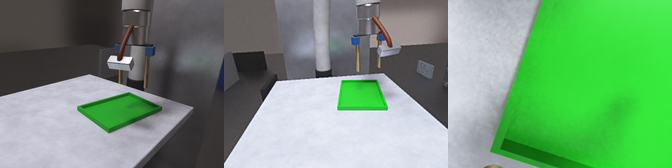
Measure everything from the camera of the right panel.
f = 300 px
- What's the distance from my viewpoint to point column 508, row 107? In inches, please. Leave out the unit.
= 8.5
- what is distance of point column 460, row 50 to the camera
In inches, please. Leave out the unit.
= 8.3
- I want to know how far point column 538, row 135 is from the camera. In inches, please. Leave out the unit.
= 9.7
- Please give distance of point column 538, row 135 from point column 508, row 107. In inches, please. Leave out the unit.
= 1.7
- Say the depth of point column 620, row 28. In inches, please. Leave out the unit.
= 7.2
